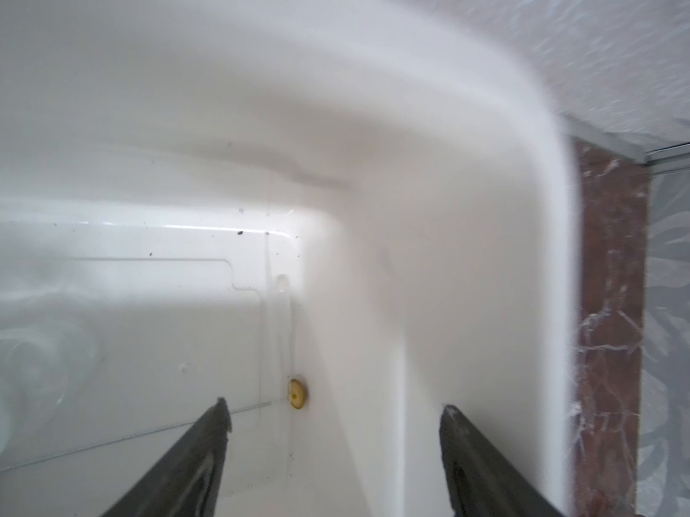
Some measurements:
The spot at pixel [89, 229] is at a depth of 16 cm.
The Euclidean distance from the spot at pixel [268, 371] to the spot at pixel [89, 229] measures 14 cm.
The spot at pixel [557, 242] appears at a camera distance of 7 cm.
The spot at pixel [541, 270] is at a depth of 7 cm.
The camera is separated from the spot at pixel [206, 246] by 19 cm.
From the viewpoint of this photo, the spot at pixel [29, 305] is 15 cm away.
Relative to the camera, the spot at pixel [268, 371] sits at a depth of 21 cm.
Relative to the camera, the spot at pixel [180, 253] sits at a depth of 19 cm.
